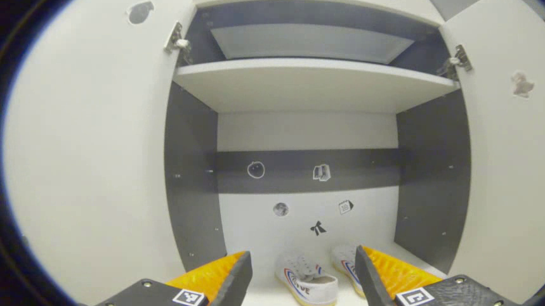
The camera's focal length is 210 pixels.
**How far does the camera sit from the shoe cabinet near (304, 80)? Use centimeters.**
It's roughly 33.1 cm from the lens.

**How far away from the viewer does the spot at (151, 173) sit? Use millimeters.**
About 238 mm from the camera.

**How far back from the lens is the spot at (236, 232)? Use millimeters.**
Somewhere near 528 mm.

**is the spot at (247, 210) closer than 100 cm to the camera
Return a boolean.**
True

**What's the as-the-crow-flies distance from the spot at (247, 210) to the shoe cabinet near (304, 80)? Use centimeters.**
39.7 cm or so.

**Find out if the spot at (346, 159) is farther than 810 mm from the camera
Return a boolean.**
False

